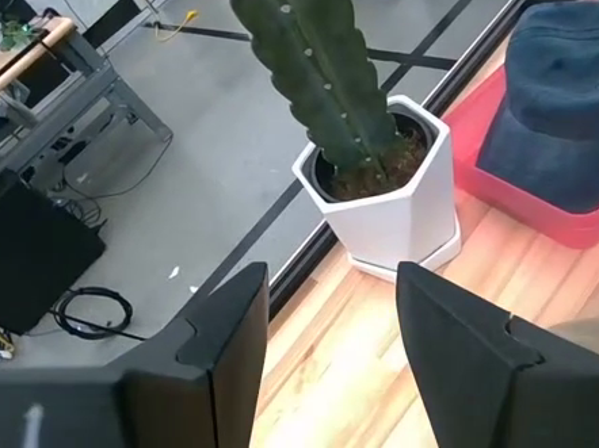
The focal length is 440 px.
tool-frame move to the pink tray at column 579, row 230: right 23.1 centimetres, down 8.9 centimetres, forward 24.6 centimetres
